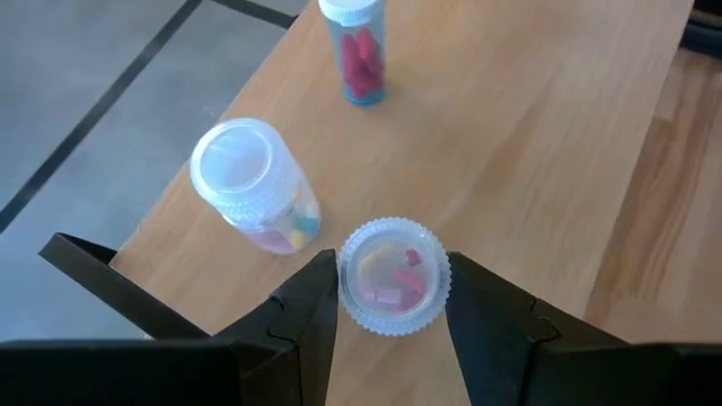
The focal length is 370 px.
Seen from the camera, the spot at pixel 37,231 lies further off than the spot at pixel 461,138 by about 115.5 centimeters.
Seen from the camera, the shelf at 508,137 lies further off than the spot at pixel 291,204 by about 4.3 centimeters.
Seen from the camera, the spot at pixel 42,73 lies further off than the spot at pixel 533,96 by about 141.9 centimeters.
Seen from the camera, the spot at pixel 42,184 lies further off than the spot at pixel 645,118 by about 122.9 centimeters.
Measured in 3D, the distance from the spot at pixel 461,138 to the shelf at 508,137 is 2.2 centimeters.
